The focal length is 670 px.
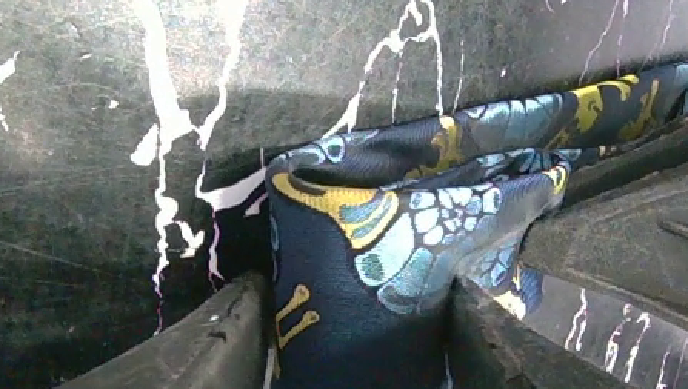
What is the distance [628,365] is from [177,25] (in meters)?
0.264

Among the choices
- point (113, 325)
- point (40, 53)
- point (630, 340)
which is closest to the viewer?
point (40, 53)

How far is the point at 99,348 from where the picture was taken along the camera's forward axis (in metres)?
0.132

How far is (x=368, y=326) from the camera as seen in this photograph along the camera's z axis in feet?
0.397

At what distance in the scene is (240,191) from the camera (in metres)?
0.141

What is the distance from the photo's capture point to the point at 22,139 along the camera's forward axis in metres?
0.111

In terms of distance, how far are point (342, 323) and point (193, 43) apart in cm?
5.8

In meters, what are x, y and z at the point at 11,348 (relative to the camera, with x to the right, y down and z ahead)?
(-0.060, 0.028, 0.121)

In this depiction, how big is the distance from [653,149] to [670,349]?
0.618ft

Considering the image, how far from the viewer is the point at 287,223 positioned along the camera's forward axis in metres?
0.119

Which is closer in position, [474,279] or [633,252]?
[474,279]

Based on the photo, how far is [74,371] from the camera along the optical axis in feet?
0.426

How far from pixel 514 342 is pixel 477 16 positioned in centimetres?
9.5

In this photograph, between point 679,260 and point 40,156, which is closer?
point 40,156

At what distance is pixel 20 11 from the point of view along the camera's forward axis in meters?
0.105

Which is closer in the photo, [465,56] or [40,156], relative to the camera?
[40,156]

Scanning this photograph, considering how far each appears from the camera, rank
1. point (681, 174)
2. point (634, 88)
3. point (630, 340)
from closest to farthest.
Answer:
point (681, 174) < point (634, 88) < point (630, 340)

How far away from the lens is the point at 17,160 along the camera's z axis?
112 millimetres

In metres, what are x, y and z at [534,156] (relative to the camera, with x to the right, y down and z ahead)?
(0.052, -0.010, 0.178)

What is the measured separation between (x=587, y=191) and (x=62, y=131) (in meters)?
0.132

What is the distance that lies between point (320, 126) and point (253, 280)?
3.7 centimetres

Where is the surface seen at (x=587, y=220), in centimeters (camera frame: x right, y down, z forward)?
(6.0, 0.6, 16.2)

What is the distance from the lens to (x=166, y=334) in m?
0.104
